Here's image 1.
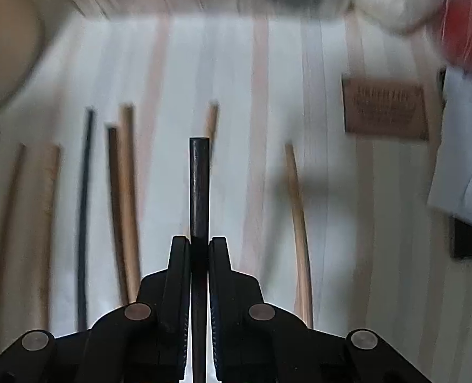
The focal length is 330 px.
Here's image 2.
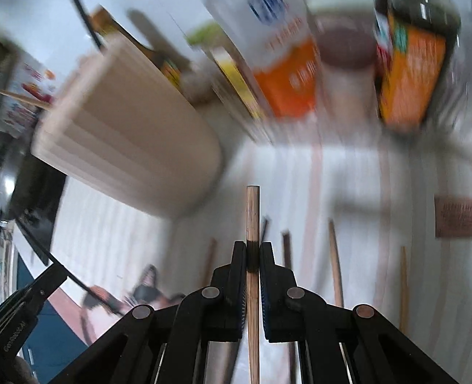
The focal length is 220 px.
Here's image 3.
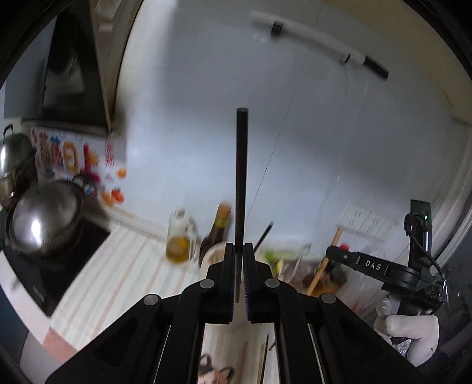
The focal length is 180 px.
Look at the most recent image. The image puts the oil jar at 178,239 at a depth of forty-seven centimetres.
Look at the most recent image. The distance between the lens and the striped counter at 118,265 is forty-three centimetres.
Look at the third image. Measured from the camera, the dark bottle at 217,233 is forty-seven centimetres away.
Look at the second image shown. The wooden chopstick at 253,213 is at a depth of twelve centimetres.
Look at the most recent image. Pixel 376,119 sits thirty-one centimetres from the camera.
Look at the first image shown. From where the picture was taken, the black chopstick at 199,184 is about eleven centimetres away.
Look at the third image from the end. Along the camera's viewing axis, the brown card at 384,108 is twenty-five centimetres out.
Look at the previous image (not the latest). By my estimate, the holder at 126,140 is seventeen centimetres from the camera.
